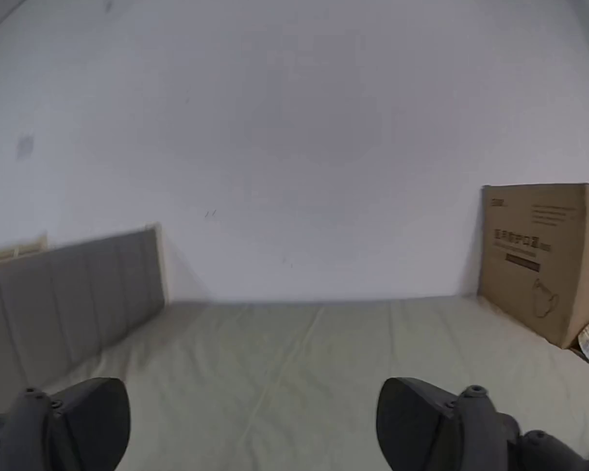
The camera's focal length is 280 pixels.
Comparing point (376, 442) and point (343, 409), the smaller distance from the camera belongs to point (376, 442).
The distance from the camera to point (382, 144) is 110.5 cm.
Point (459, 269) is at a depth of 115.1 cm.
The 3D distance between point (343, 409) and point (459, 269) comes to 96.0 cm.
The scene depth at point (183, 408) is 47.7 cm.
Point (476, 135) appears at a camera distance of 106.5 cm.
